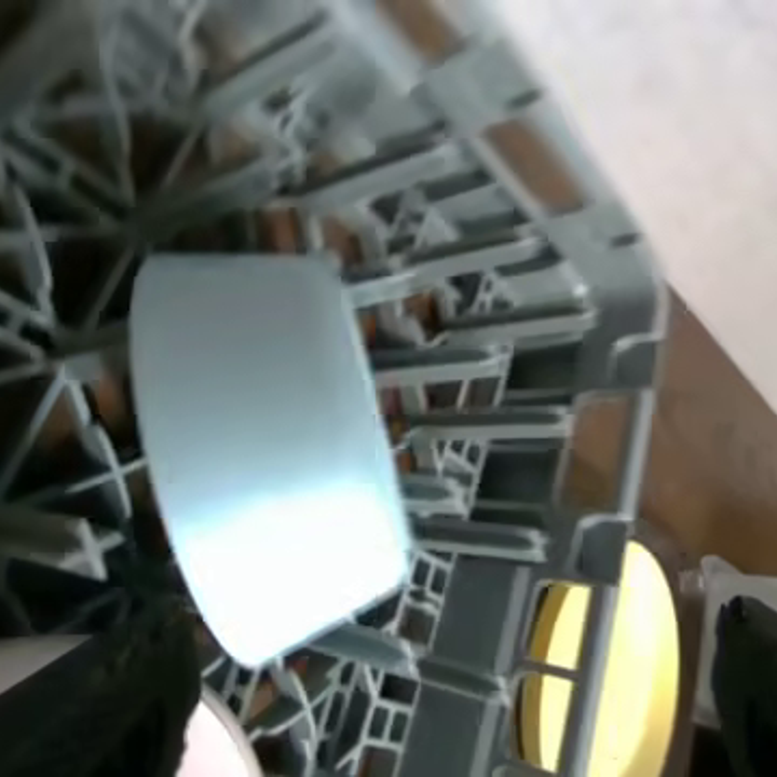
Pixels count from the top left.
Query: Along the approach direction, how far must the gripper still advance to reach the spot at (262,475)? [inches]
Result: Roughly 2.5 inches.
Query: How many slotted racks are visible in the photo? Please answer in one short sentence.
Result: There is one slotted rack visible.
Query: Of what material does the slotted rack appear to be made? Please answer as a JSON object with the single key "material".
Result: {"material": "plastic"}
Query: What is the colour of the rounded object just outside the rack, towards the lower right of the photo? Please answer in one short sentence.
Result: The rounded object is yellow.
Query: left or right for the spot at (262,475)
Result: Left for the spot at (262,475).
